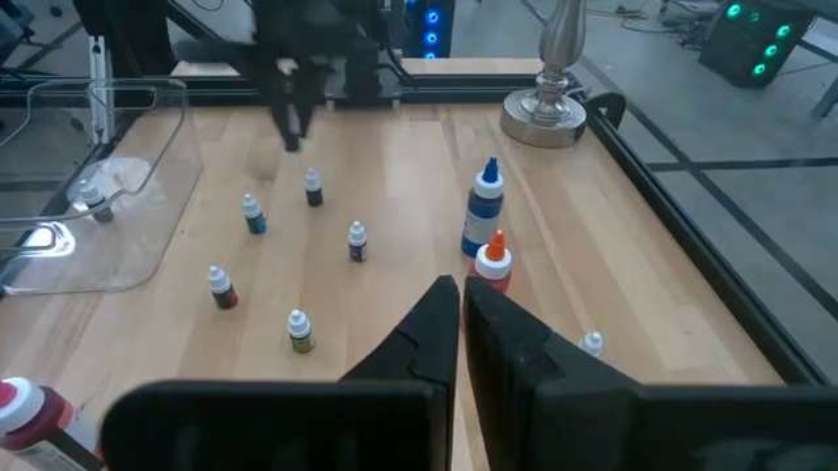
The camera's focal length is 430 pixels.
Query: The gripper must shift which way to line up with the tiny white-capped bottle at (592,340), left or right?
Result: Right
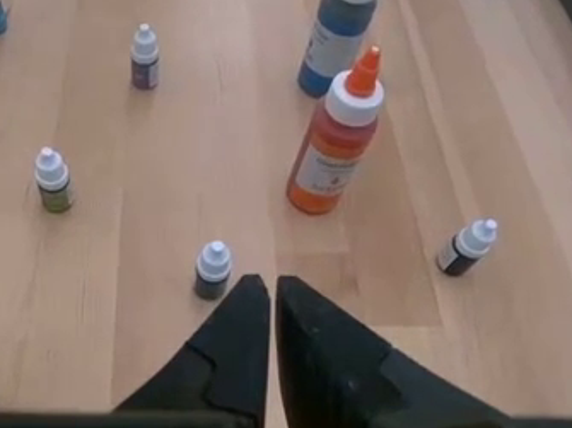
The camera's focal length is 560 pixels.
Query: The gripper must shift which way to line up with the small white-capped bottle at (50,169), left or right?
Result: Left
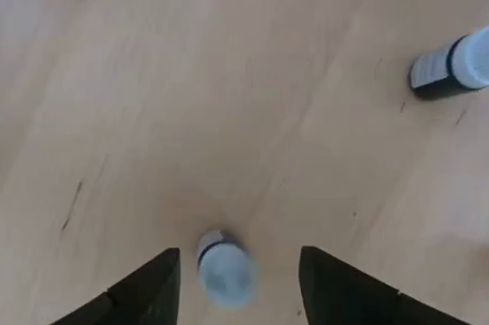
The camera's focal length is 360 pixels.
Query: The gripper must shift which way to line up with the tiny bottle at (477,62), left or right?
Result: Right
